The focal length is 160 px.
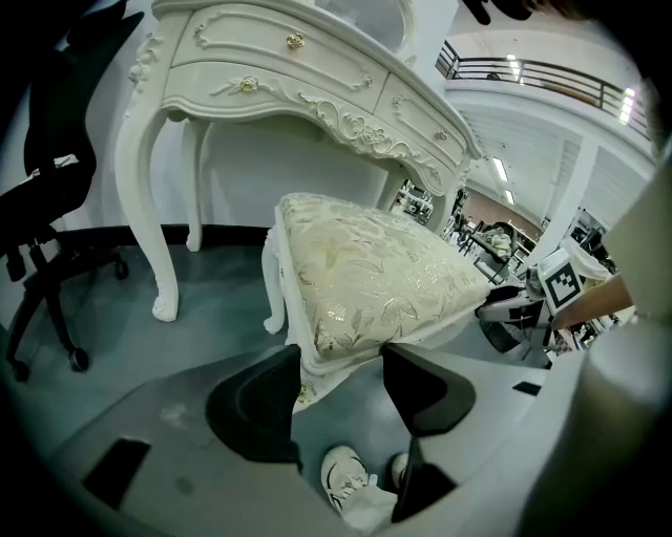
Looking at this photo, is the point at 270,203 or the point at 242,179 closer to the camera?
the point at 242,179

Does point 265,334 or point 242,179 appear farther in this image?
point 242,179

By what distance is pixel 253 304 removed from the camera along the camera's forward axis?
51.2 cm

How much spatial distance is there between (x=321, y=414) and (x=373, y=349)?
0.397 m

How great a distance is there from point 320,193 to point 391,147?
488 millimetres

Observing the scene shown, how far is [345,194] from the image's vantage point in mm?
801

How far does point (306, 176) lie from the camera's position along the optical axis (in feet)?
2.160

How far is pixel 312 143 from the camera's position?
56.4 centimetres

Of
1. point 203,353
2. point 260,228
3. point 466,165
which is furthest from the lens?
point 260,228

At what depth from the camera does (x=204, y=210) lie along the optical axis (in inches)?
21.69

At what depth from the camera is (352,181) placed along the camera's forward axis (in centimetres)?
76.3

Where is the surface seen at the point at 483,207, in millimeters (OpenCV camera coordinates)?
(4926, -2170, 4142)

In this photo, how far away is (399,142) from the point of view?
1.022 ft

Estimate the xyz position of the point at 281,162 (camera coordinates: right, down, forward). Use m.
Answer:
(-0.247, -0.458, 0.573)

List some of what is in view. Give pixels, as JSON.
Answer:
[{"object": "black office chair", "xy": [47, 200]}]

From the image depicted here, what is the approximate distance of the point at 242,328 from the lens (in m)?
0.430

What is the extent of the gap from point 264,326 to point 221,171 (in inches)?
24.78

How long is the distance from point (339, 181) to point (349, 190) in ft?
0.243
